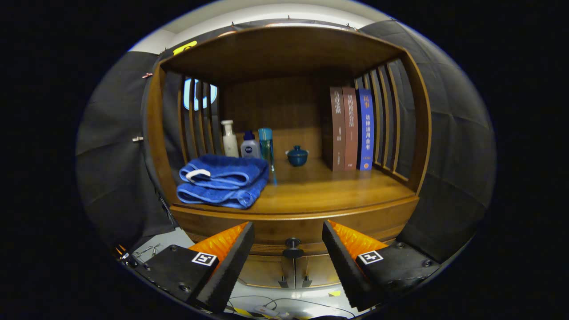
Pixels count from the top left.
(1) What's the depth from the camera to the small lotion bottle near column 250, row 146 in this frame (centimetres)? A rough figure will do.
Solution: 44 centimetres
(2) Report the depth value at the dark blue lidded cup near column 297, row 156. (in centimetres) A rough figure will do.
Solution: 43 centimetres
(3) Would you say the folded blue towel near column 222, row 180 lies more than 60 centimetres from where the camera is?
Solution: no
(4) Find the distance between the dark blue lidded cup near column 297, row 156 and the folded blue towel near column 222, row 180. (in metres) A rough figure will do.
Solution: 0.24 metres
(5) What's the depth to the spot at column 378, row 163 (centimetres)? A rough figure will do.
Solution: 38 centimetres
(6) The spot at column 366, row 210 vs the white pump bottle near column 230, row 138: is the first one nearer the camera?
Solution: yes
